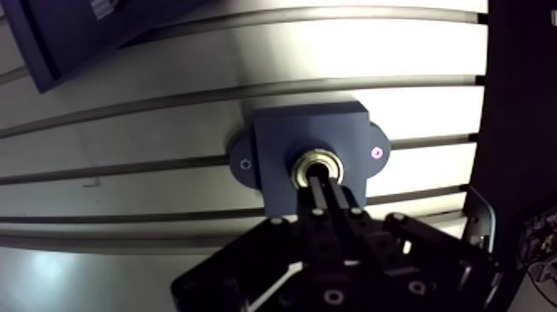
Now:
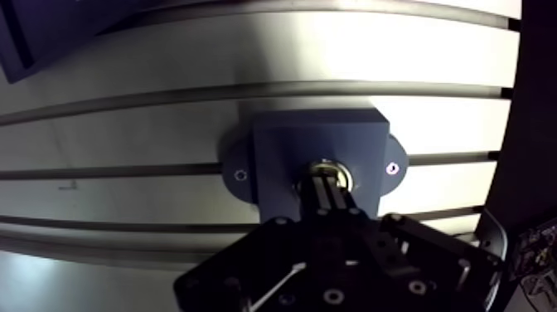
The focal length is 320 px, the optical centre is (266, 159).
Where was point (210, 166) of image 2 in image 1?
[218, 158]
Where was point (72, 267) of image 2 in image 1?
[95, 259]
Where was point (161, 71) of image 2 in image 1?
[174, 78]
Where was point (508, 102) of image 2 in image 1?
[482, 88]
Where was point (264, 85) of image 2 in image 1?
[262, 86]
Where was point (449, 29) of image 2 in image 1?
[420, 28]
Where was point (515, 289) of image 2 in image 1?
[522, 277]
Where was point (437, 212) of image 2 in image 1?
[422, 191]
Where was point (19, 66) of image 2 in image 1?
[49, 78]
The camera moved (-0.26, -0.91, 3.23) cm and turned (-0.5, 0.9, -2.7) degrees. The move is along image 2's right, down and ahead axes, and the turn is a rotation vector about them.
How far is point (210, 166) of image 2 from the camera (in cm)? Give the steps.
Same point in image 1: (218, 158)
Lens distortion: small
Corrected for the turn = (218, 158) rotated by (0.5, -0.9, 2.7) degrees = (213, 153)
Parallax in y = 153 - 166 = -13 px
Pixels from centre = 153 - 159 = -6 px
Depth = (focal length · move down - pixels from centre · move ahead) / parallax = (320 · (-0.91) - (-6) · 3.23) / (-13) = (-291.2 - (-19.38)) / (-13) = -271.82 / (-13) = 20.9 cm
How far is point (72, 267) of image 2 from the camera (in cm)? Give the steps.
Same point in image 1: (95, 259)
Lens distortion: too large to triangulate
Depth by eye ≈ 23.8 cm
